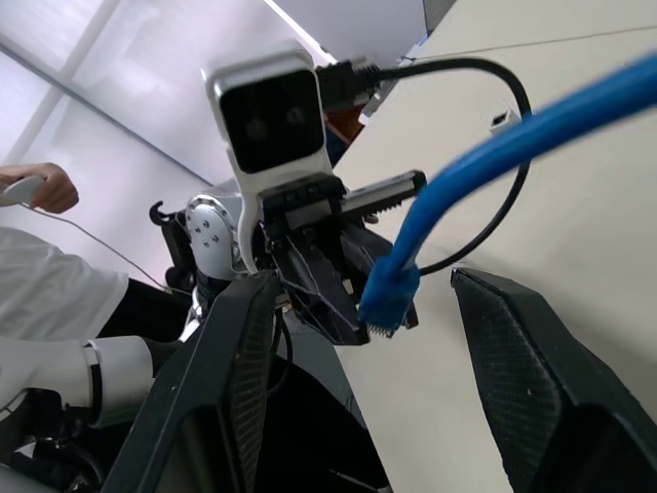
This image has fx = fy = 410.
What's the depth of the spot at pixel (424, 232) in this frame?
About 69 millimeters
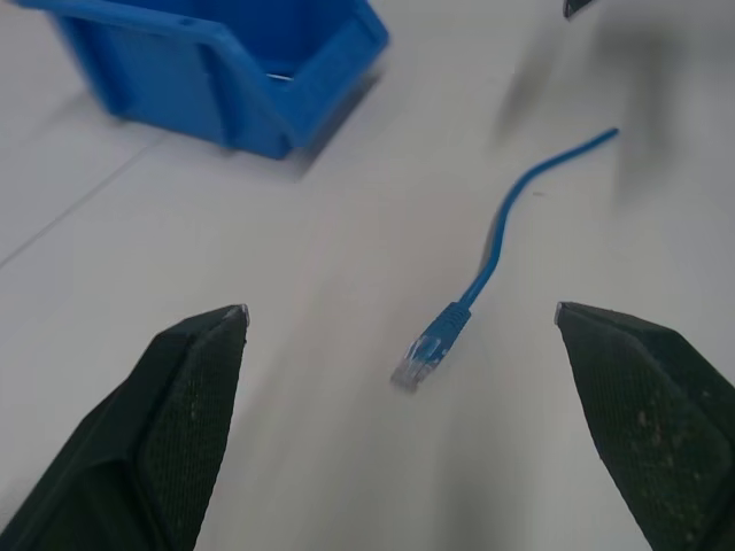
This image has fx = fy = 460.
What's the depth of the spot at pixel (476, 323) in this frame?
About 196 millimeters
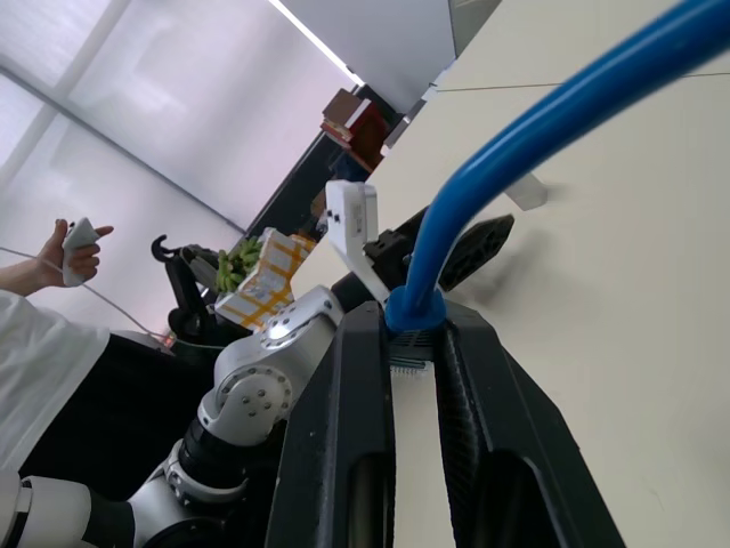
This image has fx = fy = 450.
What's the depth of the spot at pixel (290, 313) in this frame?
About 323 millimeters
